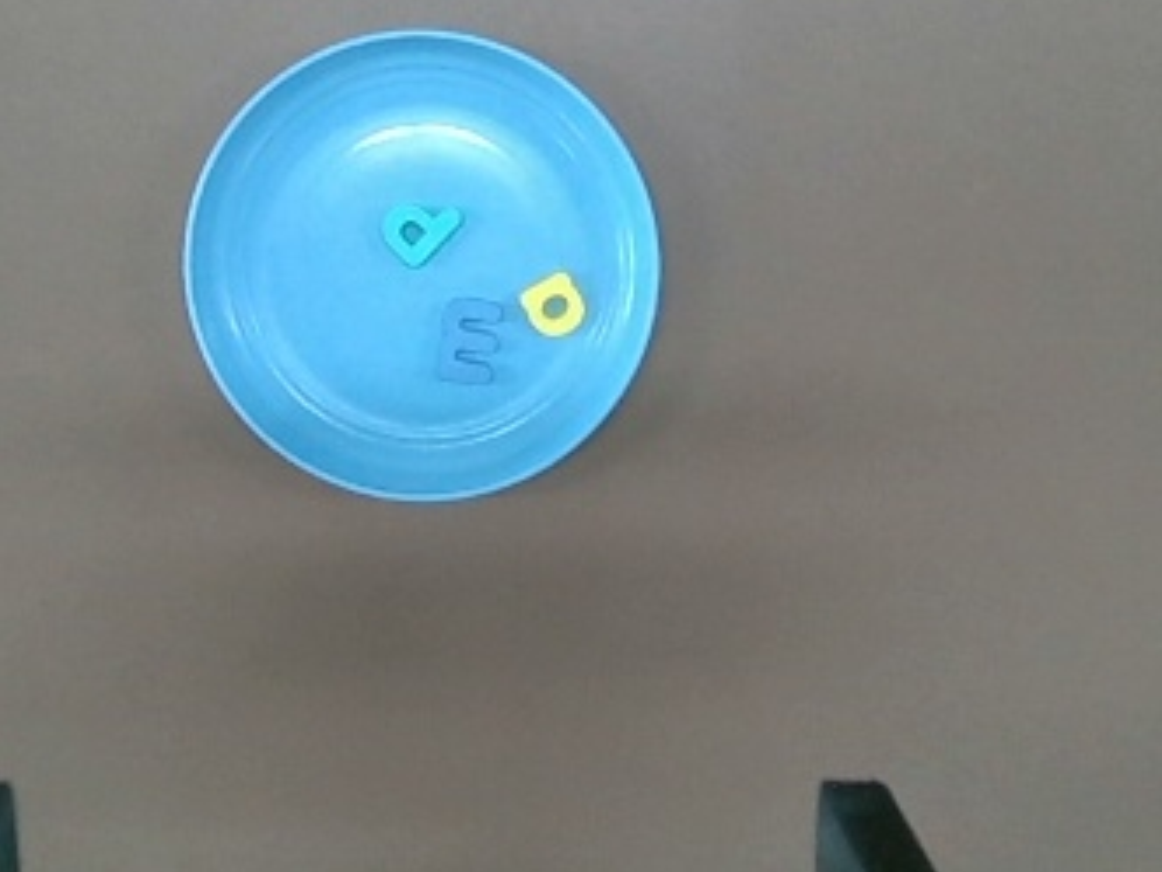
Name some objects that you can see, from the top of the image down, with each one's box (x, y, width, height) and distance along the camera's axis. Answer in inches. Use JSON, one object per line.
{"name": "blue plate", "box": [182, 32, 480, 469], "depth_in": 22.9}
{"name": "yellow letter", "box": [518, 270, 70, 66], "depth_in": 23.0}

